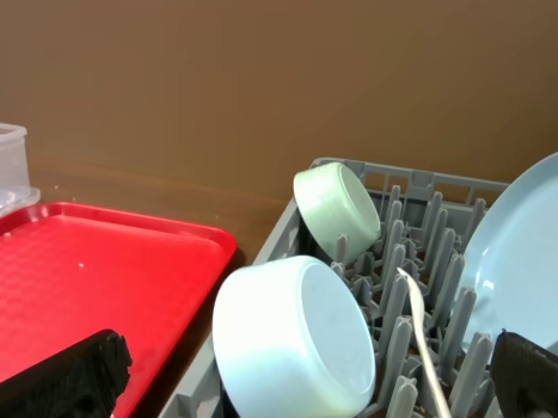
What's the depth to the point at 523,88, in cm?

49.4cm

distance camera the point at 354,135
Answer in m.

0.584m

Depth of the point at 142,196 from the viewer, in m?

0.629m

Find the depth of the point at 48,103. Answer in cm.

71.4cm

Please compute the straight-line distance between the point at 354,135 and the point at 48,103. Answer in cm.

54.3cm

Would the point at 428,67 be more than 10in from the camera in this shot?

yes

